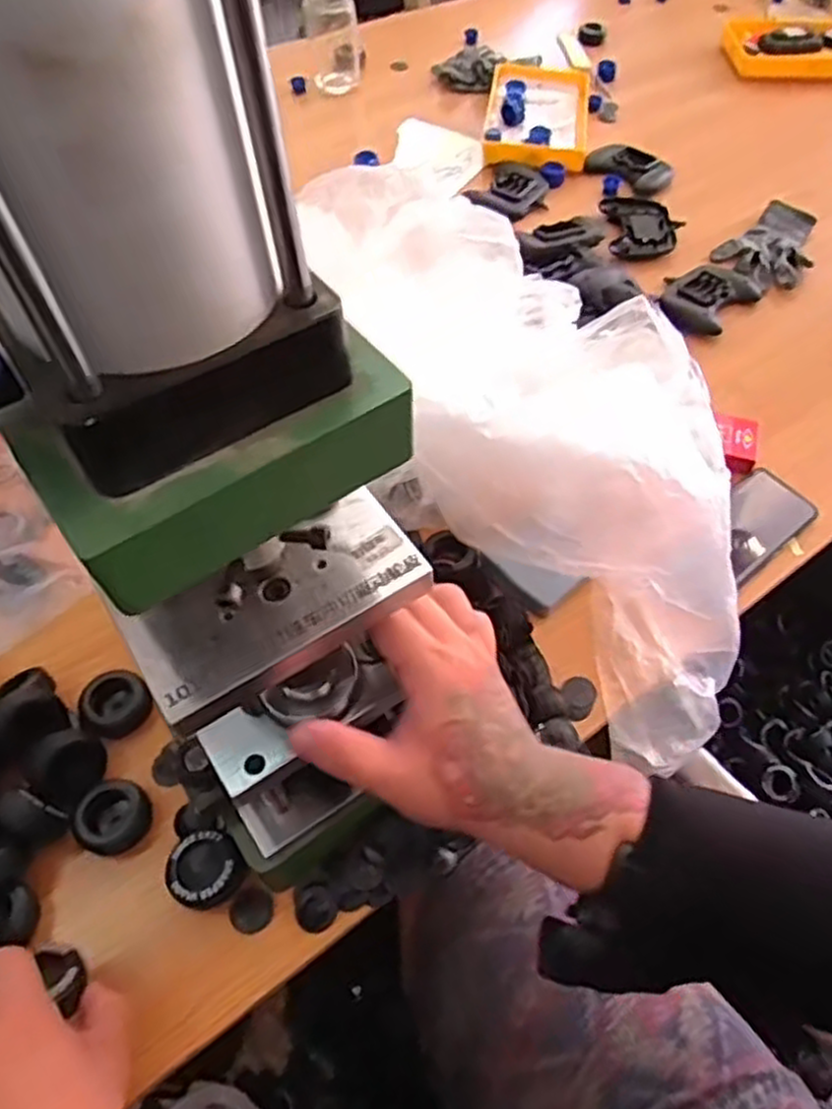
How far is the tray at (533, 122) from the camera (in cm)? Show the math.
Opposite edges: (536, 66), (536, 168)
Real size ≈ 15.3 cm
Size in pixels = 168 − 66 = 102 px
Focal length ≈ 750 px
Distance = focal length × real size ÷ size in pixels = 750 × 15.3 ÷ 102 = 112.5 cm
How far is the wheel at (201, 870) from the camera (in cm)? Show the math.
Opposite edges: (165, 870), (247, 870)
Real size ≈ 5.7 cm
Size in pixels = 247 − 165 = 82 px
Distance = focal length × real size ÷ size in pixels = 750 × 5.7 ÷ 82 = 52.1 cm
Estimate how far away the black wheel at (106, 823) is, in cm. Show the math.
Opposite edges: (71, 818), (153, 818)
Real size ≈ 5.9 cm
Size in pixels = 153 − 71 = 82 px
Distance = focal length × real size ÷ size in pixels = 750 × 5.9 ÷ 82 = 54.0 cm
